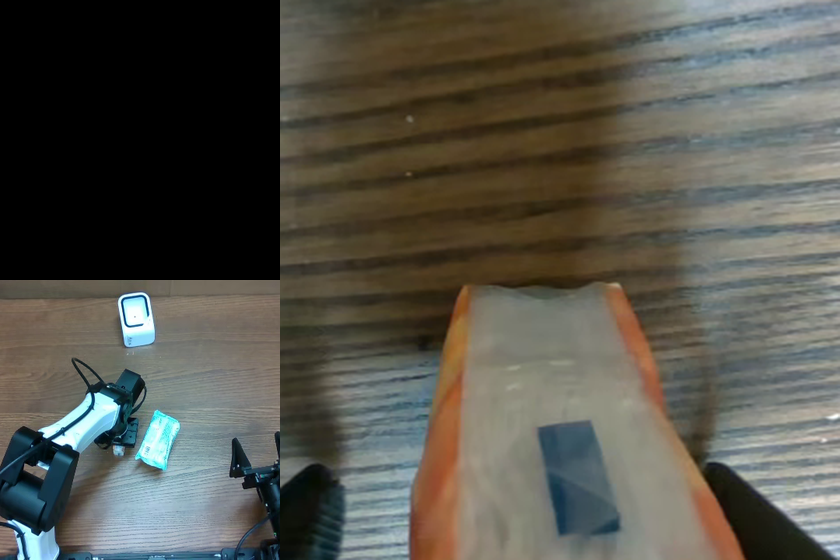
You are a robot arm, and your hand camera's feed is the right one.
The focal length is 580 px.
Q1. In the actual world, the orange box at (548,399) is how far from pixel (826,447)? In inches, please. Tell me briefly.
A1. About 2.4 inches apart.

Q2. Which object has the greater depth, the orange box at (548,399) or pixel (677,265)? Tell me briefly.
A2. pixel (677,265)

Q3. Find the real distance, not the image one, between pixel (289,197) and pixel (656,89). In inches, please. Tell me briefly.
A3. About 2.0 inches apart.

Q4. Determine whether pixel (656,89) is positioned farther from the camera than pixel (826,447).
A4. no

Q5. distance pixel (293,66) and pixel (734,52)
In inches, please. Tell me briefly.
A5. Just about 2.2 inches.

